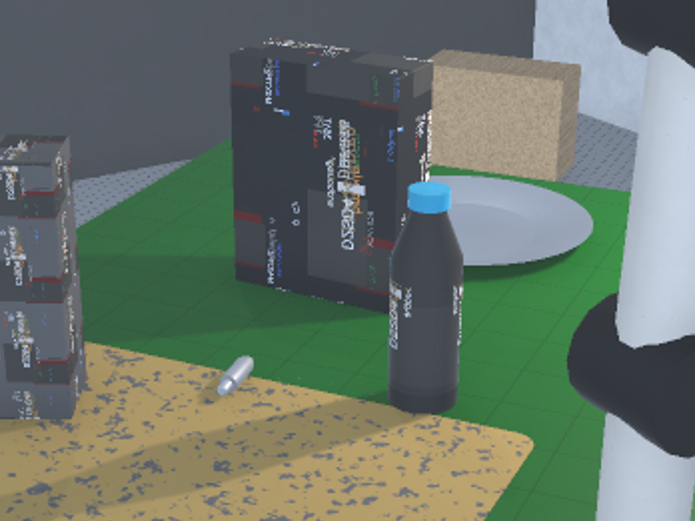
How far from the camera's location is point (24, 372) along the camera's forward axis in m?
1.045

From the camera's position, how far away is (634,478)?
28.59 inches

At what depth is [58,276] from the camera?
40.07 inches

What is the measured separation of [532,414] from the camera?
3.530 feet

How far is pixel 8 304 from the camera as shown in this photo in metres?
1.026

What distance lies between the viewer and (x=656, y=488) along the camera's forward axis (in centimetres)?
72.5

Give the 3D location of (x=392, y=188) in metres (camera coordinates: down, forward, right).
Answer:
(-0.058, 1.200, 0.037)

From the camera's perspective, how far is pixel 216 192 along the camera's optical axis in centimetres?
152.6

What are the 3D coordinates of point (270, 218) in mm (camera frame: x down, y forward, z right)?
(-36, 1268, -66)

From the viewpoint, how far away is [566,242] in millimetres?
1366

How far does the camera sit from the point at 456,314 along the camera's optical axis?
105.5 cm
